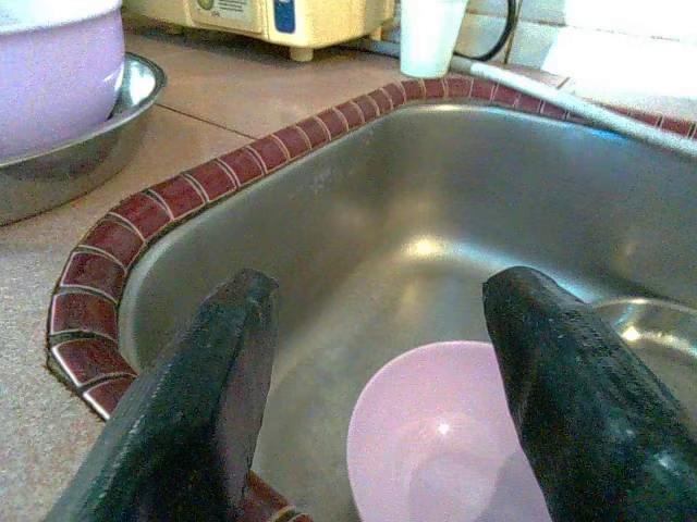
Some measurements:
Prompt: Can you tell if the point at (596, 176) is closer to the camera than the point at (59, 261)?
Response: Nope

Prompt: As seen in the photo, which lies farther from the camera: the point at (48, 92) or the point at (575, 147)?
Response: The point at (575, 147)

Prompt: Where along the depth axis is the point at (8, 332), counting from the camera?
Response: Roughly 12.7 cm

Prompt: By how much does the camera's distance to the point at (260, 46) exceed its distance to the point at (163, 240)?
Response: Roughly 20.8 cm

